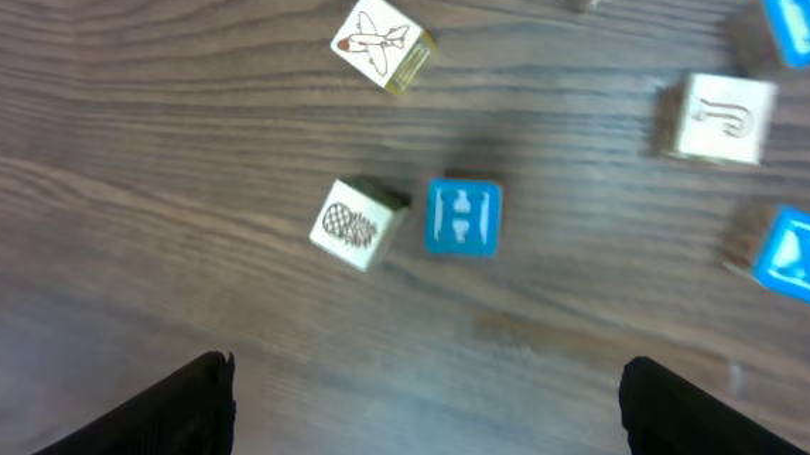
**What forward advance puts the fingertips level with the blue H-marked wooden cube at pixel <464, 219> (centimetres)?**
Around 10.0 centimetres forward.

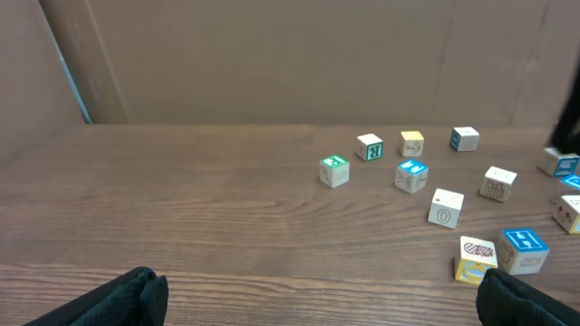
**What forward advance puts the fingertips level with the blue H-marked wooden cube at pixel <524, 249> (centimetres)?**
Around 15.4 centimetres forward.

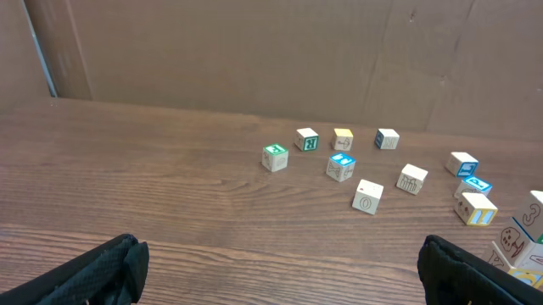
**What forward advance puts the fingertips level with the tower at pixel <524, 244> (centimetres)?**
Around 9.9 centimetres forward.

